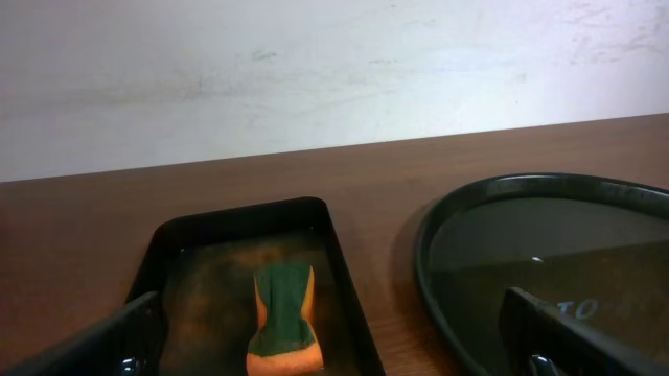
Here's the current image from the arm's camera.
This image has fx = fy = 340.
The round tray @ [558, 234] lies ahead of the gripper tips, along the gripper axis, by 24.3 centimetres.
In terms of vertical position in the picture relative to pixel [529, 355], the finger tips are further up.
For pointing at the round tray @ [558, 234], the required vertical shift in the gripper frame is down.
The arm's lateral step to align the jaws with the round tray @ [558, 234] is 24.7 centimetres right.
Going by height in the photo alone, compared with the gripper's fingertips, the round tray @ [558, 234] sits higher.
